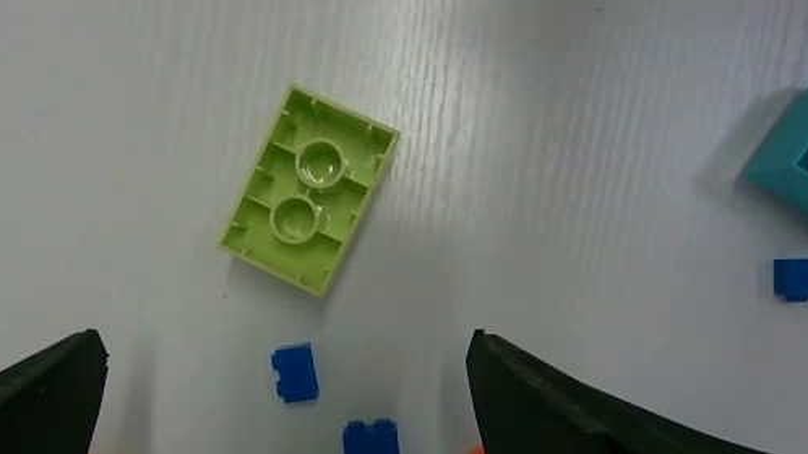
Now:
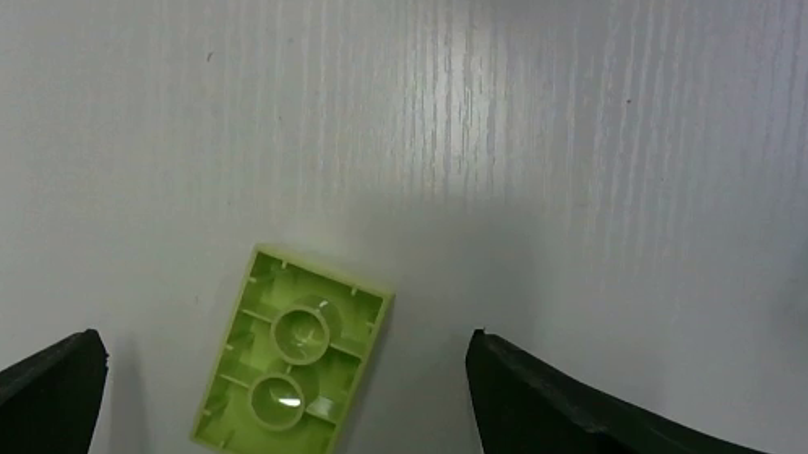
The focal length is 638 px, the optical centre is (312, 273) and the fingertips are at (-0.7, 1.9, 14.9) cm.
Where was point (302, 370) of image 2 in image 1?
[318, 195]
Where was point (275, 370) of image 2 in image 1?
[295, 193]
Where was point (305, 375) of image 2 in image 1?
[319, 202]
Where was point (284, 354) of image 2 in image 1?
[305, 179]
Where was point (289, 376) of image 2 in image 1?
[308, 198]
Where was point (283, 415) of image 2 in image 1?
[297, 234]
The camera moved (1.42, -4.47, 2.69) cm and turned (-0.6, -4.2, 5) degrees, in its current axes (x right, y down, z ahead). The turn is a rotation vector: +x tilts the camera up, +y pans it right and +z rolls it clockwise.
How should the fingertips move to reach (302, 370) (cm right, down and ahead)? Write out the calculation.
Same point in image 1: (318, 195)
Lens distortion: small
With the camera's turn undone = (318, 195) rotated by (0.6, 4.2, -5) degrees = (358, 186)
Shift in y = 186 − 370 = -184 px
Pixels from centre = 186 − 273 = -87 px
Depth = (focal length × move down − pixels from centre × move ahead) ÷ shift = (638 × (-4.47) − (-87) × 2.69) ÷ (-184) = (-2851.86 − (-234.03)) ÷ (-184) = -2617.83 ÷ (-184) = 14.2 cm
Right of the camera = (x − centre x) × depth ÷ focal length = (302 − 312) × 14.2 ÷ 638 = -0.2 cm
Down from the camera = (y − centre y) × depth ÷ focal length = (370 − 273) × 14.2 ÷ 638 = 2.2 cm
From the fingertips = (right, down, depth) − fingertips = (-0.2, 2.2, 14.2) − (-0.7, 1.9, 14.9) = (0.5, 0.3, -0.7) cm
Between the fingers? yes
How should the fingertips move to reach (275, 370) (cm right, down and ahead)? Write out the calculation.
Same point in image 1: (295, 193)
Lens distortion: small
With the camera's turn undone = (295, 193) rotated by (0.6, 4.2, -5) degrees = (335, 186)
Shift in y = 186 − 370 = -184 px
Pixels from centre = 186 − 273 = -87 px
Depth = (focal length × move down − pixels from centre × move ahead) ÷ shift = (638 × (-4.47) − (-87) × 2.69) ÷ (-184) = (-2851.86 − (-234.03)) ÷ (-184) = -2617.83 ÷ (-184) = 14.2 cm
Right of the camera = (x − centre x) × depth ÷ focal length = (275 − 312) × 14.2 ÷ 638 = -0.8 cm
Down from the camera = (y − centre y) × depth ÷ focal length = (370 − 273) × 14.2 ÷ 638 = 2.2 cm
From the fingertips = (right, down, depth) − fingertips = (-0.8, 2.2, 14.2) − (-0.7, 1.9, 14.9) = (-0.1, 0.3, -0.7) cm
Between the fingers? yes
